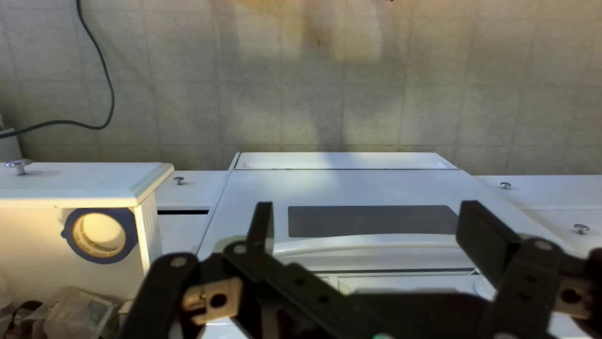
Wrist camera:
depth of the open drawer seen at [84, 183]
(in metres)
Approx. 0.461 m.
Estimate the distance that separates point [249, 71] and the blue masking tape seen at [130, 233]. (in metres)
Approx. 0.814 m.
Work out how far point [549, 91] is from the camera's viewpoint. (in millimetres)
Approx. 1297 mm.
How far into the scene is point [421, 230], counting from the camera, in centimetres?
Approx. 71.7 cm.
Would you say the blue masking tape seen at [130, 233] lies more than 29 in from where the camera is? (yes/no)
No.
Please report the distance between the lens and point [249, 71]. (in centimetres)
Approx. 122.2 cm.
